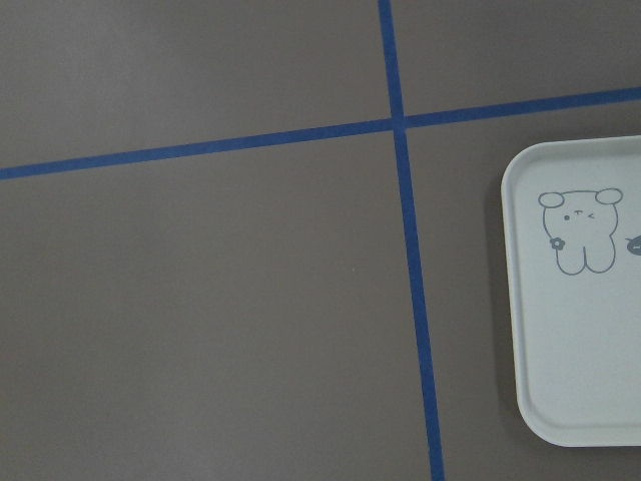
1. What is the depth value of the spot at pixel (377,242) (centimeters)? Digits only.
36.6
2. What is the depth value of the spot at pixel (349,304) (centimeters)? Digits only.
36.6
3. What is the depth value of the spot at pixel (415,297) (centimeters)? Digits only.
36.0
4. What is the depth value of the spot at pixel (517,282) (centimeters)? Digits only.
35.0
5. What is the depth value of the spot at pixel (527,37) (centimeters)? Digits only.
36.1
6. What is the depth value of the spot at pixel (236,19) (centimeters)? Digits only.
38.8
